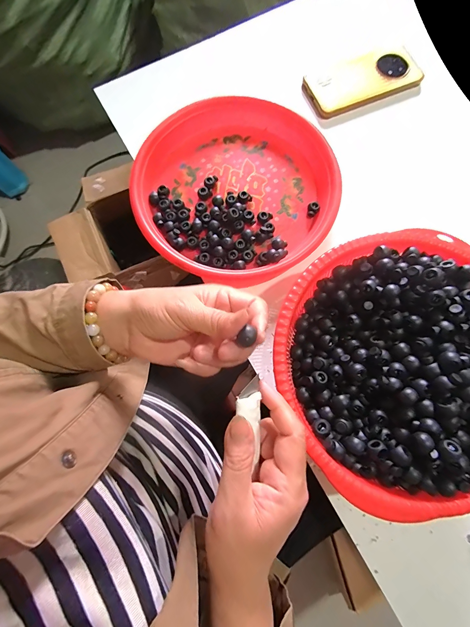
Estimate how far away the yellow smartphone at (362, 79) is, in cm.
41.1
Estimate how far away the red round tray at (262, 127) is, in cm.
36.8
